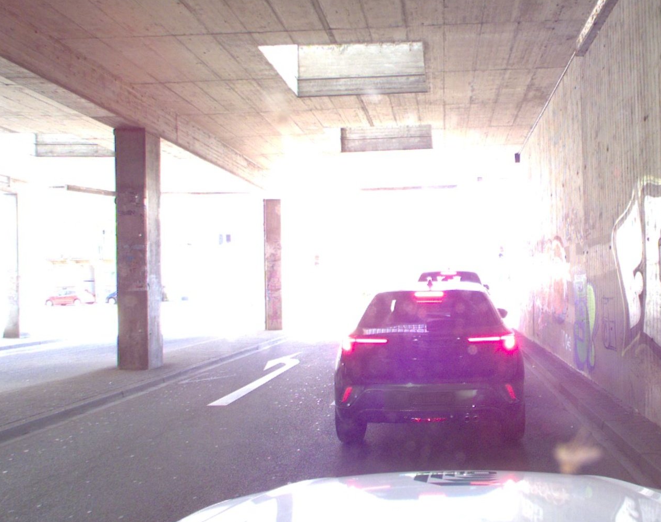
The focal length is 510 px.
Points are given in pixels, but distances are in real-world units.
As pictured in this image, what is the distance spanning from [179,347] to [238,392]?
21.6ft

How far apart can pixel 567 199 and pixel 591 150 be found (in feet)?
4.75

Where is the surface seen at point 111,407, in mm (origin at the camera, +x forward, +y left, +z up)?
(7102, 2583, -1822)

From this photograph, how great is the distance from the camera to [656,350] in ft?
14.0

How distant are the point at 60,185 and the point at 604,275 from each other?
18.0 m

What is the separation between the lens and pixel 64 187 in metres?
19.1

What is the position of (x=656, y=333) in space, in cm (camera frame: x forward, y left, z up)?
(432, -318, -69)

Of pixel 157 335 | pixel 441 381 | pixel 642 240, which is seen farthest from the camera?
pixel 157 335

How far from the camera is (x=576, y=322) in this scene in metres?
7.24

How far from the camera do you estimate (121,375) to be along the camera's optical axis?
886 cm

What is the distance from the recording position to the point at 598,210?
6119mm

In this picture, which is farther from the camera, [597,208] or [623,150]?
[597,208]

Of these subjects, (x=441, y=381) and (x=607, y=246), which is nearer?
(x=441, y=381)

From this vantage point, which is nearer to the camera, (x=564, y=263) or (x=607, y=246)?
(x=607, y=246)

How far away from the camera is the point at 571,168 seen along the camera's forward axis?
24.3 ft

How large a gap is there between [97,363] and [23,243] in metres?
8.99

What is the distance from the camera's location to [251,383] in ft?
26.9

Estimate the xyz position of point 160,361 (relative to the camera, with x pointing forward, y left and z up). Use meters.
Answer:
(9.73, 2.76, -1.75)

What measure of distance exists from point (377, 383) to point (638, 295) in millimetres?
2916

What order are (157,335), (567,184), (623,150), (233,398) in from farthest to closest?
(157,335) > (567,184) > (233,398) > (623,150)

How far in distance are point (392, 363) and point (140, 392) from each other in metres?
4.78

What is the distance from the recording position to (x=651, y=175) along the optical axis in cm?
439

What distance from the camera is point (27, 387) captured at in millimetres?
8348
